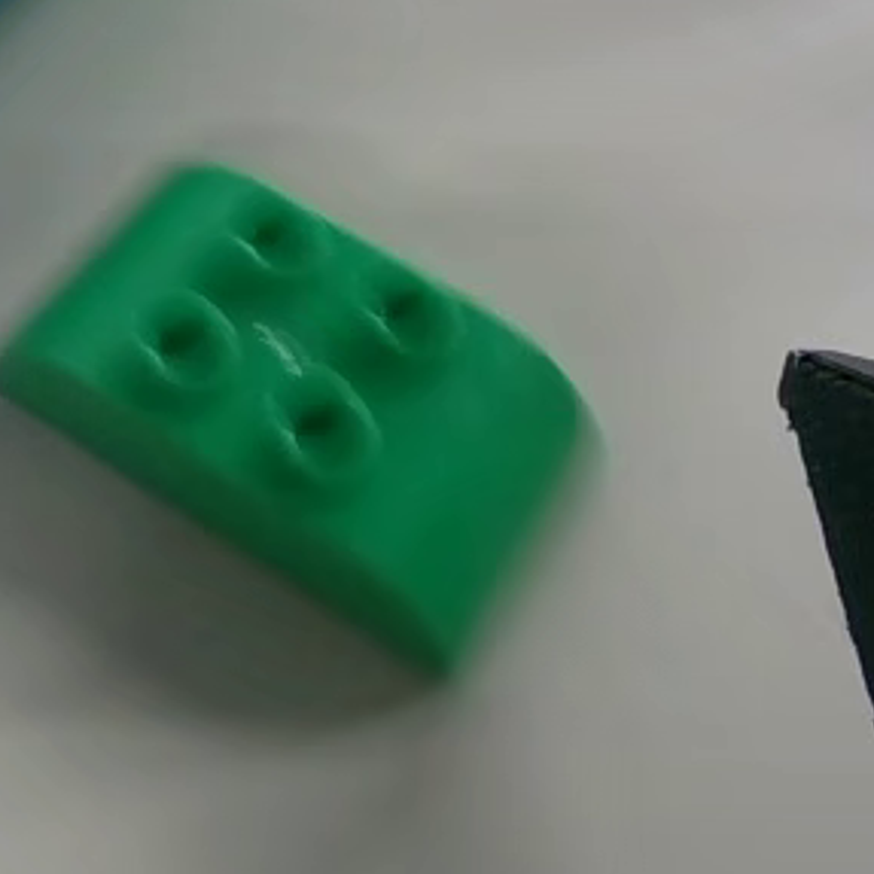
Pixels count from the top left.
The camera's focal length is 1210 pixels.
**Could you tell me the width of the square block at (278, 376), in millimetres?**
Roughly 36 millimetres

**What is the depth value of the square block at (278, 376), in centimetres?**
Roughly 12.8 centimetres

